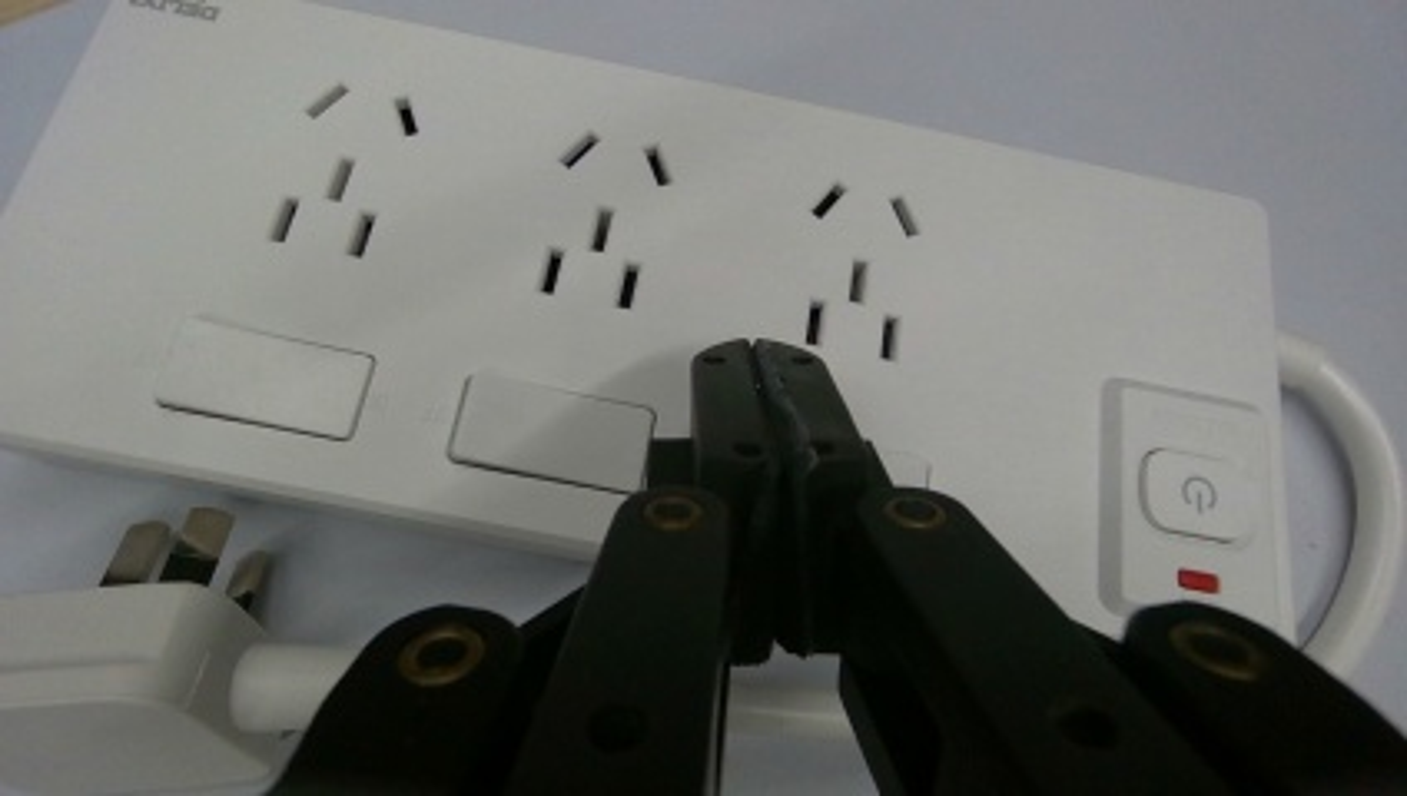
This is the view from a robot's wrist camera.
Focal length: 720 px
Give me the width of the power button at pixel (1192, 485), please. I need it in millimeters.
Answer: 17
From where this photo was taken, how far away is the power strip at pixel (389, 240), in millimeters?
Answer: 117
